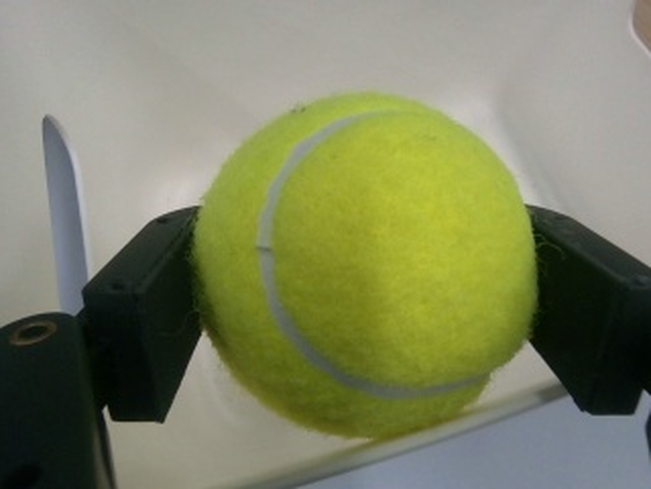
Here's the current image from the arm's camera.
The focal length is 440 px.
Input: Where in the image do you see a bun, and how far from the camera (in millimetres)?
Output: bun not visible
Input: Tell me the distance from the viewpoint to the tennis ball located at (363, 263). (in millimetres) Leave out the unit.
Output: 71
